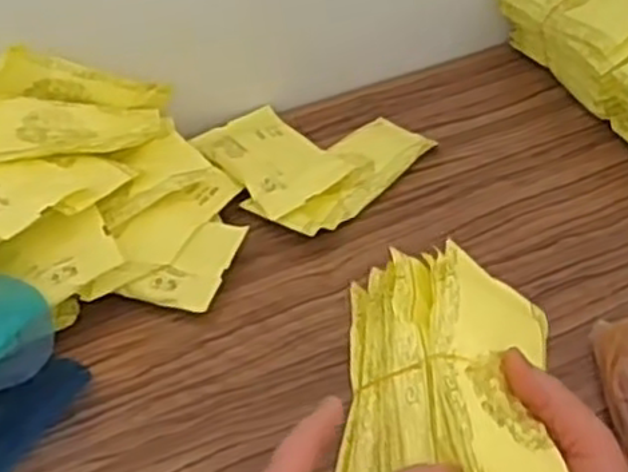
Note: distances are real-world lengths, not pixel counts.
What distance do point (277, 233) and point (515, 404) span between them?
0.326m

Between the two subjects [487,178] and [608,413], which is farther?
[487,178]

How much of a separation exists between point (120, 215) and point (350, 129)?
0.241 metres

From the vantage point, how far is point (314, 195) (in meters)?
0.721

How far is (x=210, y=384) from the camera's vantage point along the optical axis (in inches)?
24.54

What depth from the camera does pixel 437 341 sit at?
1.442ft

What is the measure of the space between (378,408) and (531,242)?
0.918 feet

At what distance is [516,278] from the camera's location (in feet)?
2.113

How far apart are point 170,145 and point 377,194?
7.49 inches

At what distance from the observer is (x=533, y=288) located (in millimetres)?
633

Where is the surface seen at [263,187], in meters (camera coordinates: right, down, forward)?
(-0.041, -0.041, 0.739)

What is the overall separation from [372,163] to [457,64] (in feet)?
0.673

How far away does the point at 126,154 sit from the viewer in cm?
76.1

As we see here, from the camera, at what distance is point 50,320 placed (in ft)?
2.103

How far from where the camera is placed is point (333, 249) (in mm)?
708

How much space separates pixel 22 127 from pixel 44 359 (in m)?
0.208

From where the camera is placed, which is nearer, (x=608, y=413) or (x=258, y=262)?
(x=608, y=413)

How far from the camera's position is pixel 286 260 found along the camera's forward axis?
2.330 ft

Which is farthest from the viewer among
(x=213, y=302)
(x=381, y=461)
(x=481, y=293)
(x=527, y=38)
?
(x=527, y=38)

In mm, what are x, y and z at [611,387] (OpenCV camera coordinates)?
(187, 95, 532)

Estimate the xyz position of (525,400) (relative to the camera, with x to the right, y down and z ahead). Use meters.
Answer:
(0.108, 0.084, 0.437)

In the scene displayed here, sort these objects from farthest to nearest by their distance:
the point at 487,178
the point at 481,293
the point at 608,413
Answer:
the point at 487,178, the point at 608,413, the point at 481,293

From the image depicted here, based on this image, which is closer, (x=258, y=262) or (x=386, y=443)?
(x=386, y=443)
